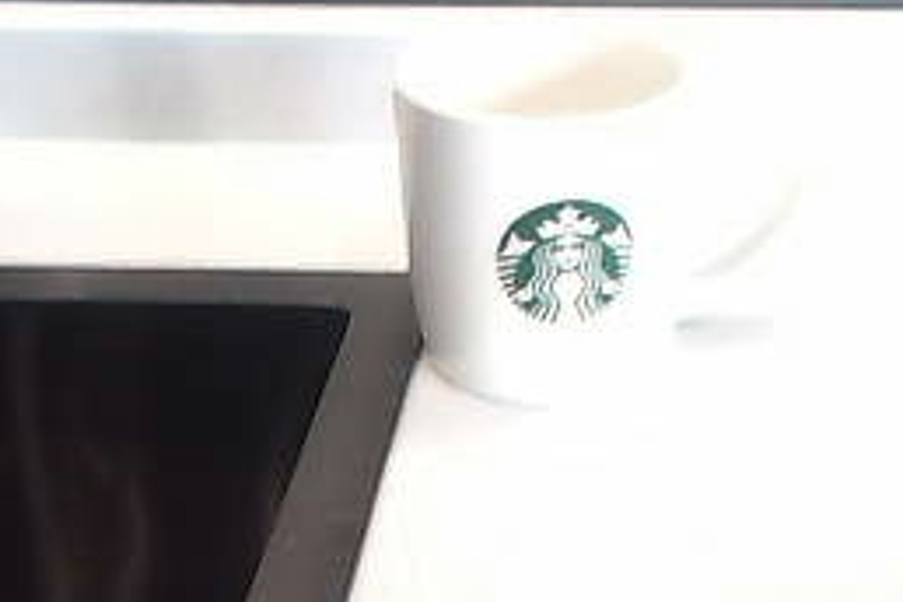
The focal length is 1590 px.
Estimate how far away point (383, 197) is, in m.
0.587
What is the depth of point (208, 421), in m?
0.529
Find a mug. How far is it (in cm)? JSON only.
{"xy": [554, 159], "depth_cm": 42.3}
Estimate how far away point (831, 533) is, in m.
0.404
